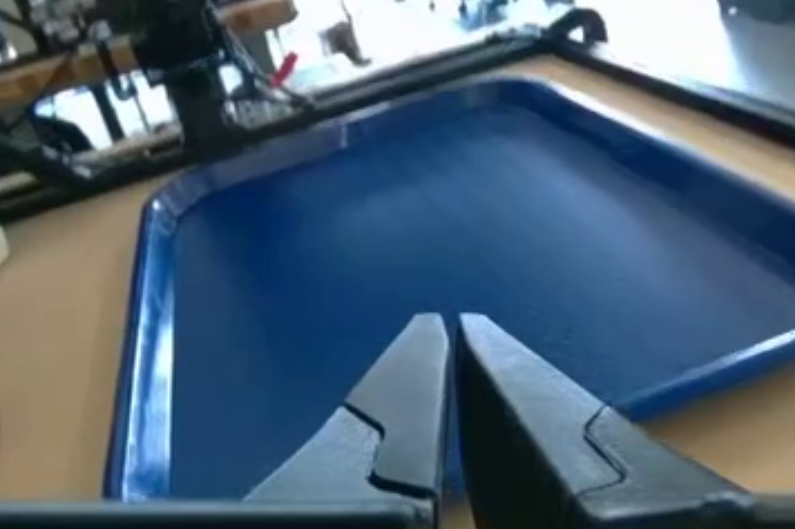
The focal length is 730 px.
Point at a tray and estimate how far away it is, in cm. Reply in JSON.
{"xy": [474, 199], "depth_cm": 52.0}
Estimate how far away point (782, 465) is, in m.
0.264
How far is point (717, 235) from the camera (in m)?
0.405
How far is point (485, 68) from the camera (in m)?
0.799
